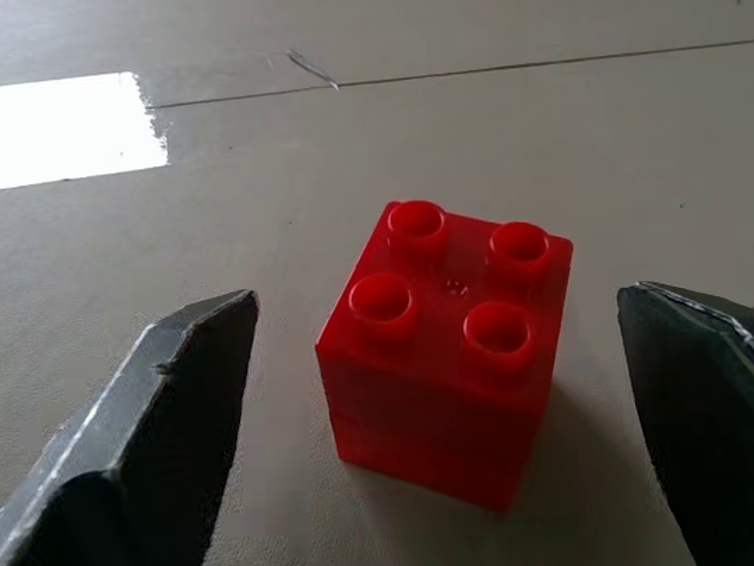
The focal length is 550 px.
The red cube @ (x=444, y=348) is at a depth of 8 cm.
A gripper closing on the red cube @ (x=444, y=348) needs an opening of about 3 cm.
